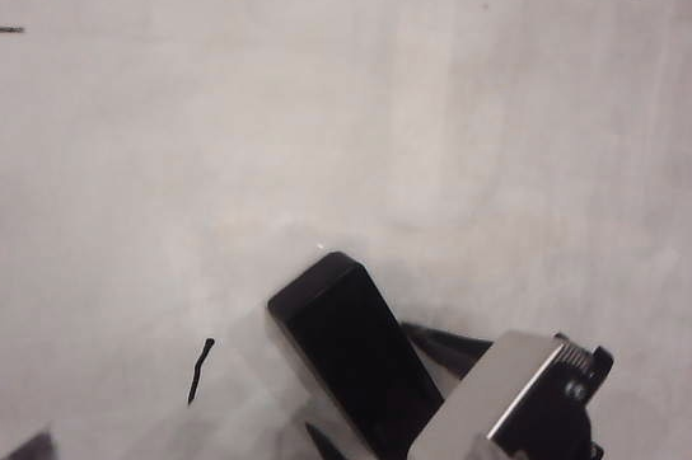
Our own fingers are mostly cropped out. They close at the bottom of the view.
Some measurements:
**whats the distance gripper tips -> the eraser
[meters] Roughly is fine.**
That's about 0.21m.

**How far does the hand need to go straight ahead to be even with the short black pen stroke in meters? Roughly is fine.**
Roughly 0.16m ahead of the tips.

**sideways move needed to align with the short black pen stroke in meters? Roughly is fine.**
It's 0.05m left.

